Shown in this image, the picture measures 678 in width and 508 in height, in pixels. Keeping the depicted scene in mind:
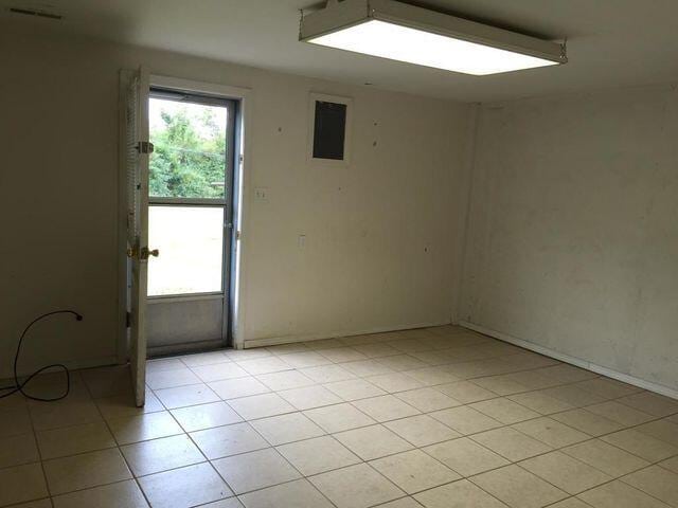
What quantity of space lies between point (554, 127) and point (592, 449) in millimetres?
2779

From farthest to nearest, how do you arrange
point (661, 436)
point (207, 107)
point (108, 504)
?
1. point (207, 107)
2. point (661, 436)
3. point (108, 504)

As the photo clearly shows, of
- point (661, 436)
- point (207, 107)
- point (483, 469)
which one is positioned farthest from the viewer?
point (207, 107)

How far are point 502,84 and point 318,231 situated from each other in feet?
6.32

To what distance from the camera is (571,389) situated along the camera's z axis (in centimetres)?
409

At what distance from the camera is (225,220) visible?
4379 millimetres

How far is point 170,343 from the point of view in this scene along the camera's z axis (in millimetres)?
4270

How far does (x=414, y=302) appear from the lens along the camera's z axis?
17.9ft

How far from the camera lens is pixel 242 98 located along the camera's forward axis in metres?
4.18

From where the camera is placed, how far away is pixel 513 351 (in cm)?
494

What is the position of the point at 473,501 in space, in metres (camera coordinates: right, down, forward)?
(0.64, 1.17, 2.55)

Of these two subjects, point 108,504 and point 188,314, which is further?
point 188,314

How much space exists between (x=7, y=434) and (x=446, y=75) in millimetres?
3624

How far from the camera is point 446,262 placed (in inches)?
221

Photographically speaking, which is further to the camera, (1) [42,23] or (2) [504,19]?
(1) [42,23]

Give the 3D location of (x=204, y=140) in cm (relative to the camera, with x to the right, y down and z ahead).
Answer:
(-105, -89, 419)

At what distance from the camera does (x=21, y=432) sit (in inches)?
114

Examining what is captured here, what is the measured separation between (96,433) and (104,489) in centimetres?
56

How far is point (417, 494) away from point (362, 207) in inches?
113

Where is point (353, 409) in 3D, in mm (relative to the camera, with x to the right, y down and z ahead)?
(93, 1008, 3484)

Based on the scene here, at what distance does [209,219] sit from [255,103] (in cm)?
100

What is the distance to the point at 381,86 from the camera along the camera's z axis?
15.4 ft

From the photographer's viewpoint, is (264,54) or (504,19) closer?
(504,19)
